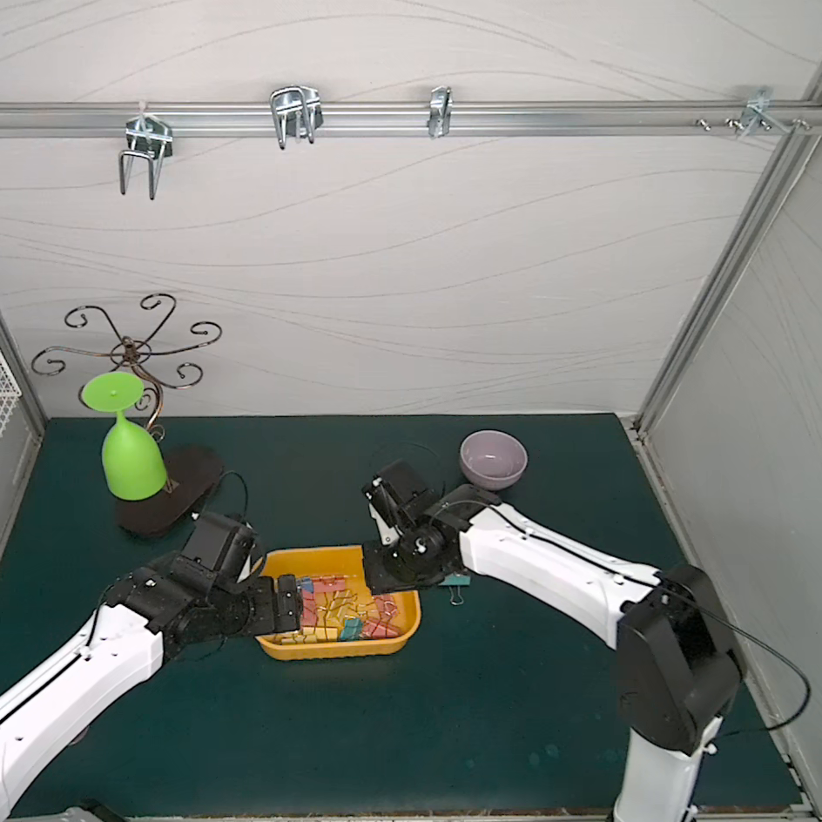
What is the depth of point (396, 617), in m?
0.970
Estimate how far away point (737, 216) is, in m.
0.967
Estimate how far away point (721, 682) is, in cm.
51.4
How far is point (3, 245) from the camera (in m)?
0.978
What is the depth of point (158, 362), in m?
0.874
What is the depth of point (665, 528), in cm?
110.0
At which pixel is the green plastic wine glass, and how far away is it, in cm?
(135, 467), 87.0 cm
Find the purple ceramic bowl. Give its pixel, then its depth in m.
(492, 459), 1.149 m
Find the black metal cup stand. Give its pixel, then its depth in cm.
(192, 472), 113.9 cm
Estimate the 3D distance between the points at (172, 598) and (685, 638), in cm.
44.6
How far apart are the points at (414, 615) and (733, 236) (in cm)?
76.3
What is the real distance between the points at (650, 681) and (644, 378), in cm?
89.3
